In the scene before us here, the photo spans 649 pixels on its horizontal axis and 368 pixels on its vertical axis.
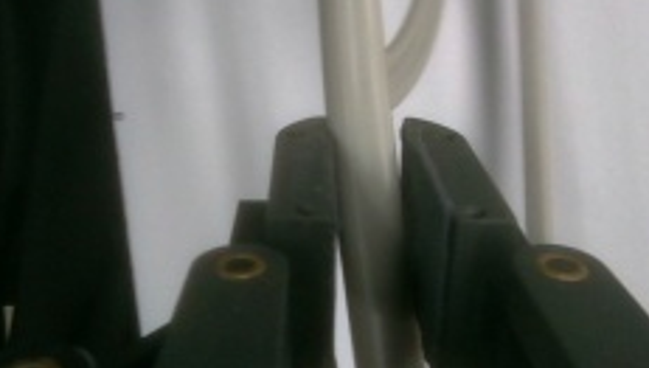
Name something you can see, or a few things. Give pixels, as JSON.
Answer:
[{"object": "hanger", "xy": [352, 139]}]

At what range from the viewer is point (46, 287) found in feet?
0.763

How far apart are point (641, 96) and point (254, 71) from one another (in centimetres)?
12.5

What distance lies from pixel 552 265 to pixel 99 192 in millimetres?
188

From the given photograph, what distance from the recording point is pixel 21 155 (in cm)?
25.4

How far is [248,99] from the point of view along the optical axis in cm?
19.8

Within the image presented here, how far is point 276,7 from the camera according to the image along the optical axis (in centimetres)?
20.4

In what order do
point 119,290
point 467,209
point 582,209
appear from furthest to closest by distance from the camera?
point 119,290, point 582,209, point 467,209

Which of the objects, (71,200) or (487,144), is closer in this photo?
(487,144)

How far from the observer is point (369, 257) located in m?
0.092

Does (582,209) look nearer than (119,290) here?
Yes

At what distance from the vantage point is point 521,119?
0.637 ft

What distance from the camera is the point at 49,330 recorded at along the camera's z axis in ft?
0.754

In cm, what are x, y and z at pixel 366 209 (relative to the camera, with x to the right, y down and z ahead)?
(0.6, 0.4, 9.2)

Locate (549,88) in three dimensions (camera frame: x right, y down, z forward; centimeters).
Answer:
(7.2, -3.1, 19.6)

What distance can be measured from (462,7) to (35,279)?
0.618ft

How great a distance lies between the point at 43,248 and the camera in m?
0.236

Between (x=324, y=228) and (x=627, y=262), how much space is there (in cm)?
13.9
